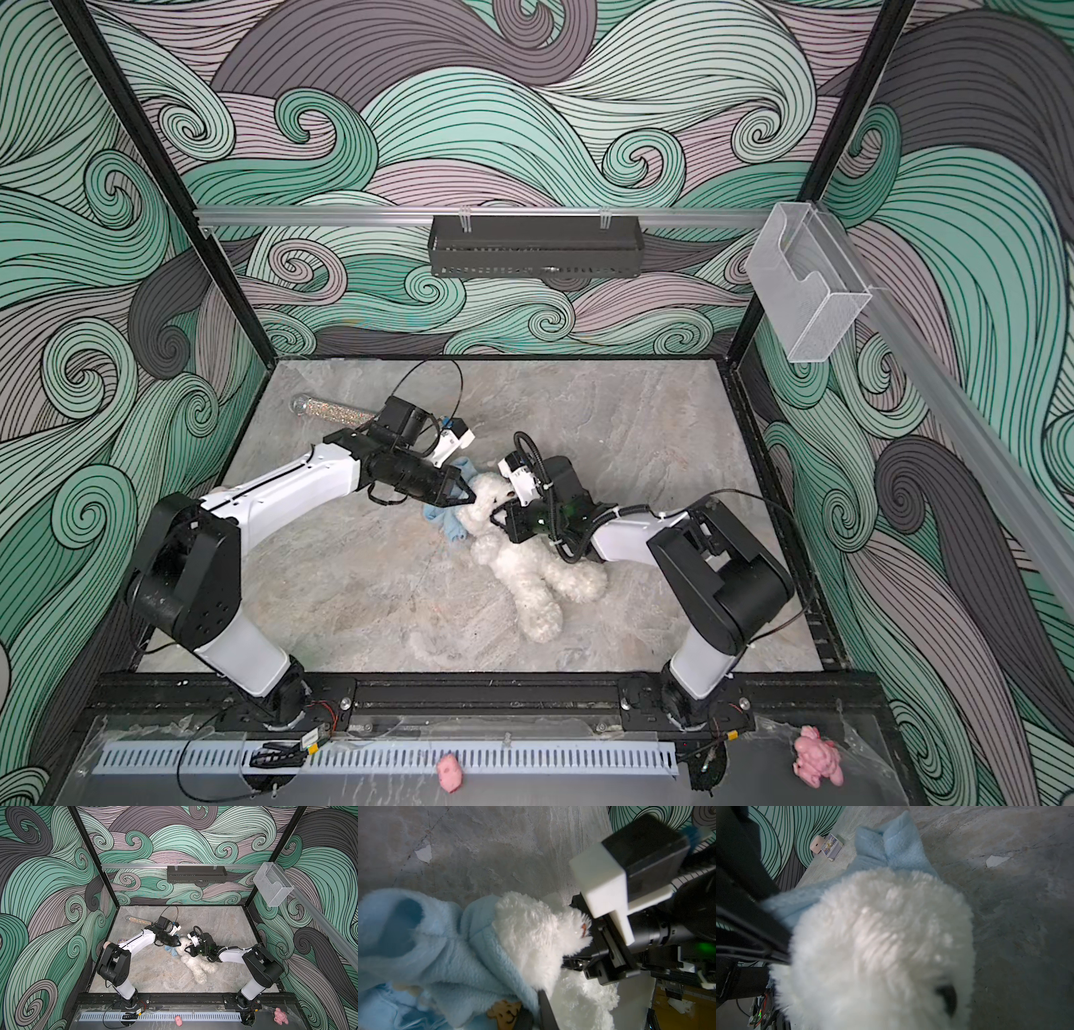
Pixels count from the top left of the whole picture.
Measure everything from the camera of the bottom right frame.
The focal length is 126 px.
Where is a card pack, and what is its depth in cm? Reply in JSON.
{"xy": [831, 845], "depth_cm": 36.5}
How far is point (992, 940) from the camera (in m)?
0.121
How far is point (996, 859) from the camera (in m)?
0.142
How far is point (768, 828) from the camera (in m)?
0.411
